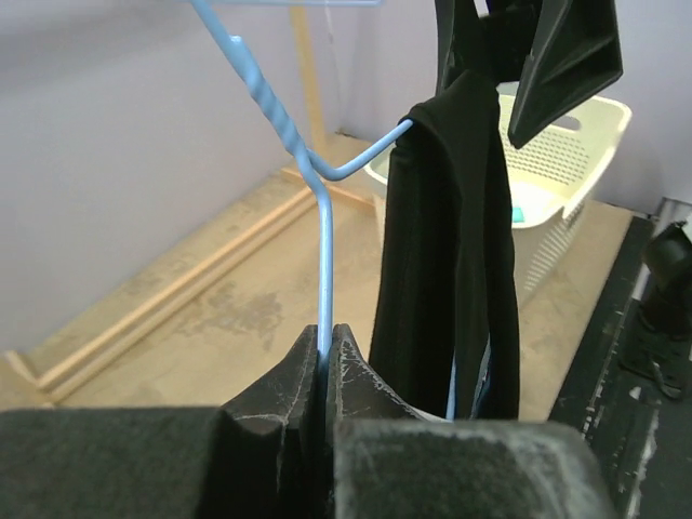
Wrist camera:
Q1. What's the distance between pixel x=513, y=160 and pixel x=322, y=94 in cm?
A1. 48.6 cm

Q2. I want to know how far pixel x=322, y=94 is from the camera. I need it in cm.
A2. 102.1 cm

Q3. From this vantage point, how far off is pixel x=536, y=453 in cm?
A3. 3.1 cm

Q4. I need to know: is pixel x=273, y=332 nearer the camera than pixel x=228, y=29 is?
A4. Yep

